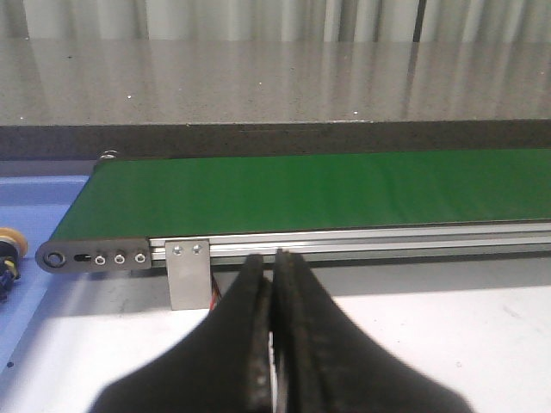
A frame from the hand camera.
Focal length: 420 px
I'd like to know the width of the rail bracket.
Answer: 34 mm
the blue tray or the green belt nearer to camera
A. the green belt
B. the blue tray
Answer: A
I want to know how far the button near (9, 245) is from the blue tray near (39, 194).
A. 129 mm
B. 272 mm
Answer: A
